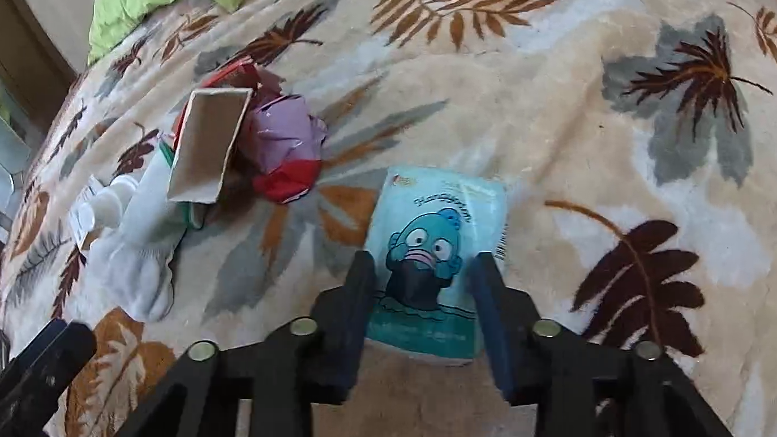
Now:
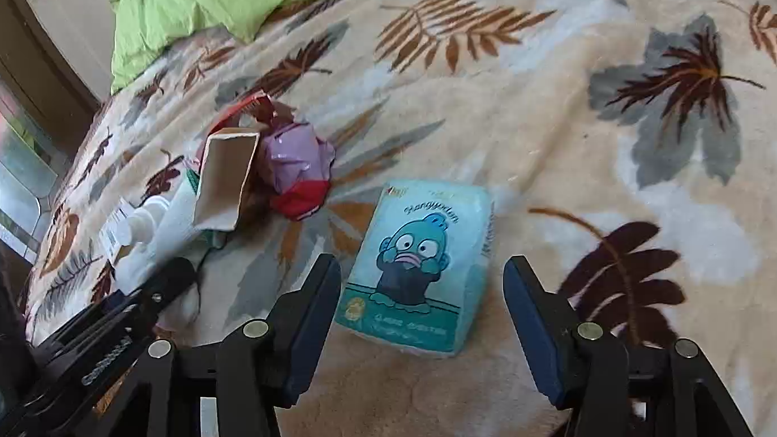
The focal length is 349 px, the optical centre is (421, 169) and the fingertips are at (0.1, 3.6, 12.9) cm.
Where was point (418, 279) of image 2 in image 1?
[430, 282]
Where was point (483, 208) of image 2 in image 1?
[499, 206]
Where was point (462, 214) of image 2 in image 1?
[476, 213]
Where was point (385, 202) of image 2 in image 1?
[392, 191]
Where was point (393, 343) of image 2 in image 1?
[402, 350]
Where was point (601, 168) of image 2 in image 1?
[618, 162]
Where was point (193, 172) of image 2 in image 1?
[168, 147]
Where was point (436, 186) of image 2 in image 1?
[448, 176]
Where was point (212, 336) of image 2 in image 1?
[197, 333]
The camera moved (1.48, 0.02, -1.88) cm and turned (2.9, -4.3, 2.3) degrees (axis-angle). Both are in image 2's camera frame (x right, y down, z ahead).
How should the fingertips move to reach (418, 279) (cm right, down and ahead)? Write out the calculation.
Same point in image 1: (430, 282)
Lens distortion: small
Corrected for the turn = (430, 282) rotated by (-2.9, 4.3, -2.3) degrees = (462, 302)
Shift in x = 462 − 418 = 44 px
Pixels from centre = 462 − 421 = 41 px
Depth = (focal length × move right − pixels from centre × move ahead) / shift = (349 × 1.48 − 41 × (-1.88)) / 44 = (516.52 − (-77.08)) / 44 = 593.6 / 44 = 13.5 cm
Right of the camera = (x − centre x) × depth / focal length = (418 − 421) × 13.5 / 349 = -0.1 cm
Down from the camera = (y − centre y) × depth / focal length = (279 − 169) × 13.5 / 349 = 4.3 cm
Offset = (right, down, depth) − fingertips = (-0.1, 4.3, 13.5) − (0.1, 3.6, 12.9) = (-0.2, 0.7, 0.6) cm
Between the fingers? yes
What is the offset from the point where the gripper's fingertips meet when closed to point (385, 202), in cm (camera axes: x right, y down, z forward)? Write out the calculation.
Same point in image 1: (392, 191)
Lens distortion: small
Corrected for the turn = (392, 191) rotated by (-2.9, 4.3, -2.3) degrees = (419, 209)
Shift in x = 419 − 385 = 34 px
Pixels from centre = 419 − 421 = -2 px
Depth = (focal length × move right − pixels from centre × move ahead) / shift = (349 × 1.48 − (-2) × (-1.88)) / 34 = (516.52 − 3.76) / 34 = 512.76 / 34 = 15.1 cm
Right of the camera = (x − centre x) × depth / focal length = (385 − 421) × 15.1 / 349 = -1.6 cm
Down from the camera = (y − centre y) × depth / focal length = (202 − 169) × 15.1 / 349 = 1.4 cm
Offset = (right, down, depth) − fingertips = (-1.6, 1.4, 15.1) − (0.1, 3.6, 12.9) = (-1.7, -2.2, 2.2) cm
Between the fingers? no
